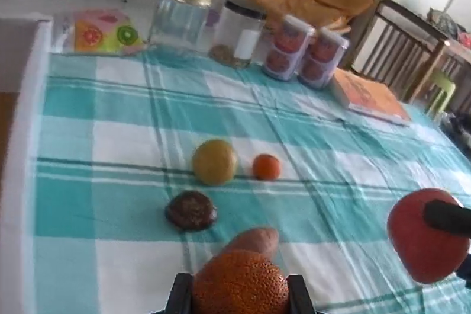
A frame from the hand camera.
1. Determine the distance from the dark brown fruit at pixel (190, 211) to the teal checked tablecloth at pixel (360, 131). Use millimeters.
The distance is about 445 mm.
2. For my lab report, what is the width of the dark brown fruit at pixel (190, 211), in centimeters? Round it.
roughly 5 cm
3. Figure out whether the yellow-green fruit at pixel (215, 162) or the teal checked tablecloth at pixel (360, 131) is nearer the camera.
The yellow-green fruit sits closer.
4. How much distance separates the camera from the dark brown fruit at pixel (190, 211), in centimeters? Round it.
The camera is 33 cm from the dark brown fruit at pixel (190, 211).
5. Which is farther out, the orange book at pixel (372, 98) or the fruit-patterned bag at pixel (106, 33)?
That's the orange book.
